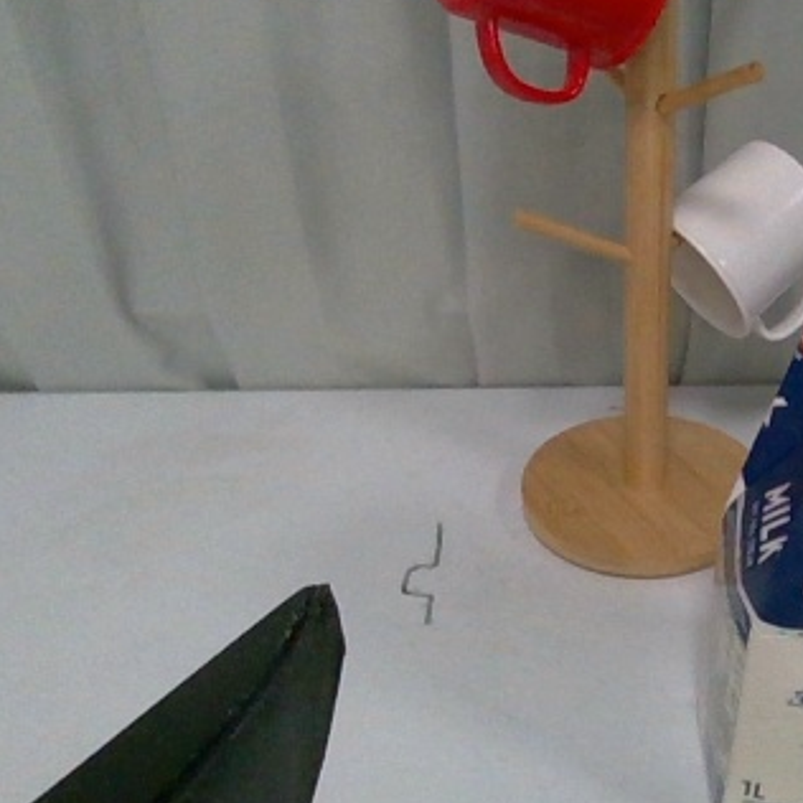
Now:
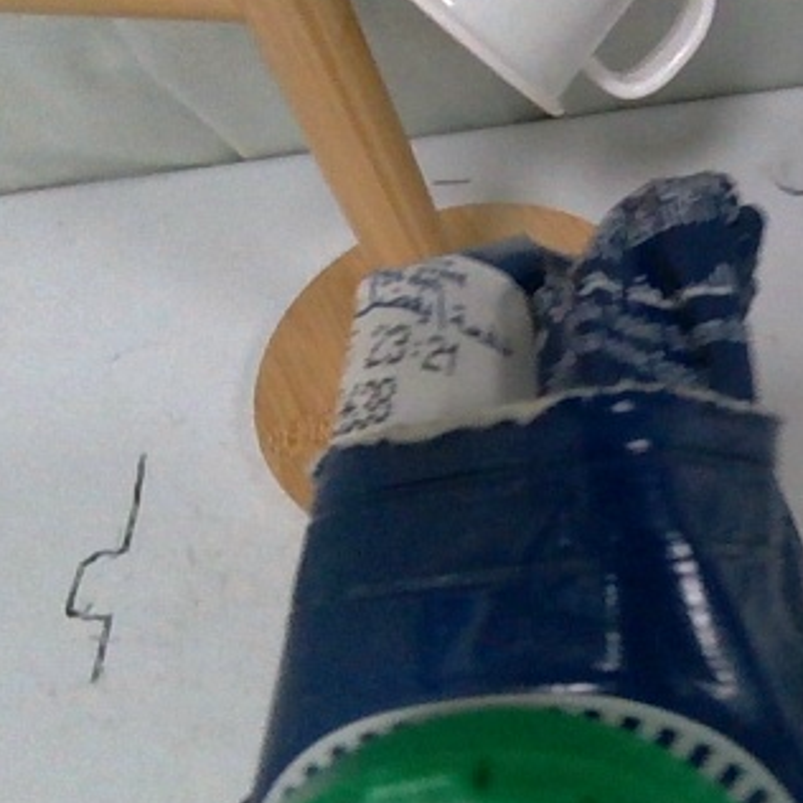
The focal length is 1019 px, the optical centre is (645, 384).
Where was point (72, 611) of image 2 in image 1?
[406, 591]
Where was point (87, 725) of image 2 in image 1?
[428, 643]
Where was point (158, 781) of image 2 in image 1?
[478, 669]
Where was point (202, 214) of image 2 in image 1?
[458, 409]
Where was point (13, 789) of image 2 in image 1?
[385, 669]
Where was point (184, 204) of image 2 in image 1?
[445, 404]
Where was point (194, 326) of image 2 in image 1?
[462, 463]
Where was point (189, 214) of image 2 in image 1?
[450, 409]
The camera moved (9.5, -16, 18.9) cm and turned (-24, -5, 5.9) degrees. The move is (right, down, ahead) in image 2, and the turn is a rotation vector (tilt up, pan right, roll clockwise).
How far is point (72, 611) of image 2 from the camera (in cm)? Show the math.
Same point in image 1: (406, 591)
Lens distortion: small
Without the rotation = (406, 591) rotated by (24, 5, -5.9) degrees = (499, 177)
Disparity in y = 177 - 611 = -434 px
Pixels from centre = 177 - 384 = -207 px
Depth = (focal length * move down - pixels from centre * move ahead) / disparity = (1019 * (-16) - (-207) * 18.9) / (-434) = (-16304 - (-3912.3)) / (-434) = -12391.7 / (-434) = 28.6 cm
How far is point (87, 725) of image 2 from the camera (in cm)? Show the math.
Same point in image 1: (428, 643)
Lens distortion: small
Without the rotation = (428, 643) rotated by (24, 5, -5.9) degrees = (529, 225)
Disparity in y = 225 - 725 = -500 px
Pixels from centre = 225 - 384 = -159 px
Depth = (focal length * move down - pixels from centre * move ahead) / disparity = (1019 * (-16) - (-159) * 18.9) / (-500) = (-16304 - (-3005.1)) / (-500) = -13298.9 / (-500) = 26.6 cm
